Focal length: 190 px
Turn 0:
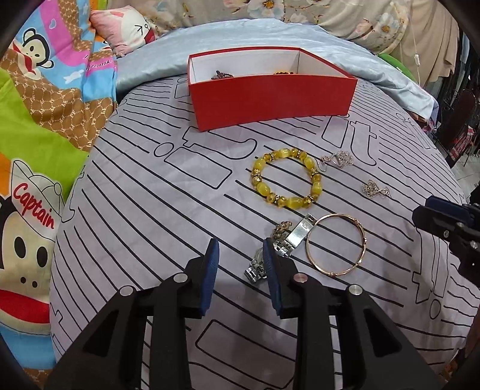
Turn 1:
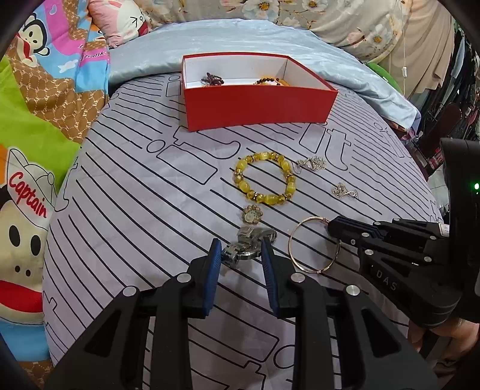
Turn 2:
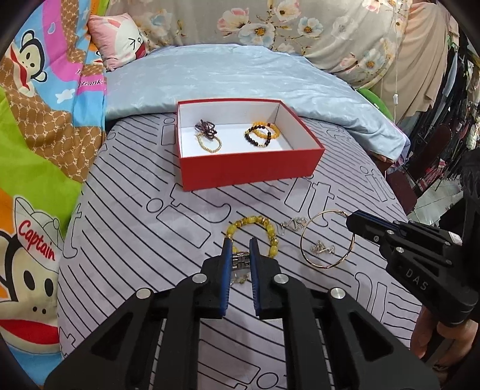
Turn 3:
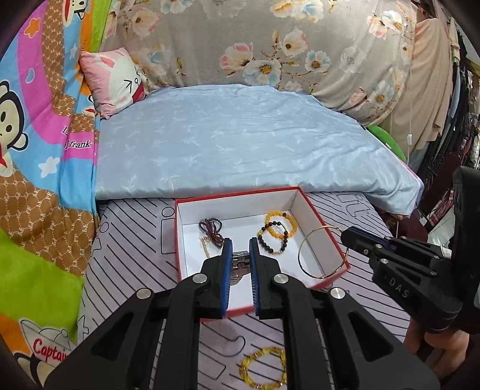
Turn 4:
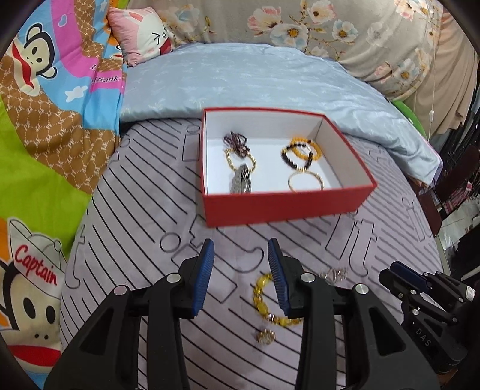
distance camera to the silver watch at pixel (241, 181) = 25.2 centimetres
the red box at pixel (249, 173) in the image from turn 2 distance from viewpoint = 27.2 centimetres
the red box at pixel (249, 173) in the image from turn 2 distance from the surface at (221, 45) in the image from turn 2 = 102.3 centimetres
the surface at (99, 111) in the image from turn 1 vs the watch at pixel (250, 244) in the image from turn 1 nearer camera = the watch at pixel (250, 244) in the image from turn 1
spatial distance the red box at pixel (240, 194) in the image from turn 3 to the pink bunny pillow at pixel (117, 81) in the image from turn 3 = 76.3 centimetres
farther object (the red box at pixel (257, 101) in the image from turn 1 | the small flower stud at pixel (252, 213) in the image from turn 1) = the red box
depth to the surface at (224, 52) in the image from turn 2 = 79.2 centimetres
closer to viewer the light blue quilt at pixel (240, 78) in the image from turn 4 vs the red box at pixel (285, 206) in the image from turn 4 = the red box
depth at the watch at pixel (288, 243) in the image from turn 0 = 13.3 centimetres
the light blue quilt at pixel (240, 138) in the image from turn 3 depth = 52.0 centimetres
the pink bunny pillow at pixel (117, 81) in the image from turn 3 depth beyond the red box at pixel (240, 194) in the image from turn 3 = 23.9 centimetres
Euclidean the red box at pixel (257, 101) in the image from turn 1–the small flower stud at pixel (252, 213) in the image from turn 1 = 14.7 centimetres
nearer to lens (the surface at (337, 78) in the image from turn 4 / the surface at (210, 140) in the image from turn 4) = the surface at (210, 140) in the image from turn 4
